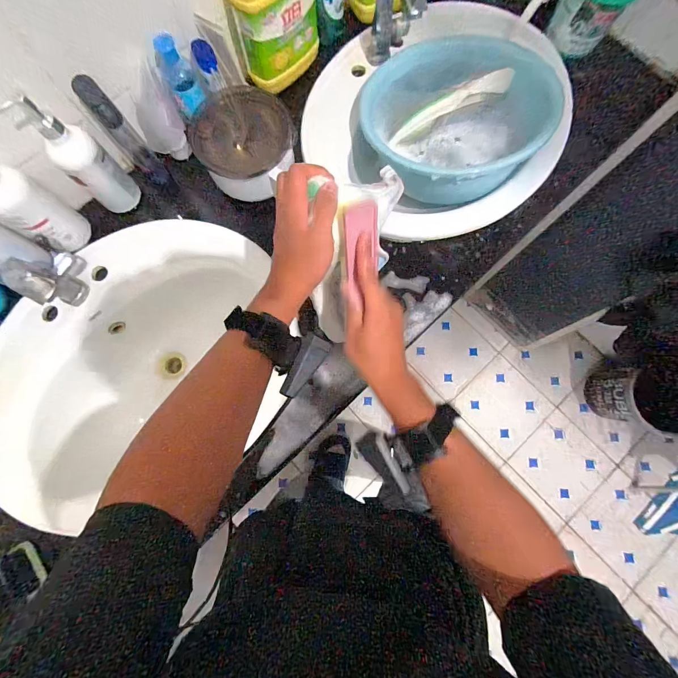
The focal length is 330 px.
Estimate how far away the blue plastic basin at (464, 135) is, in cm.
59.7
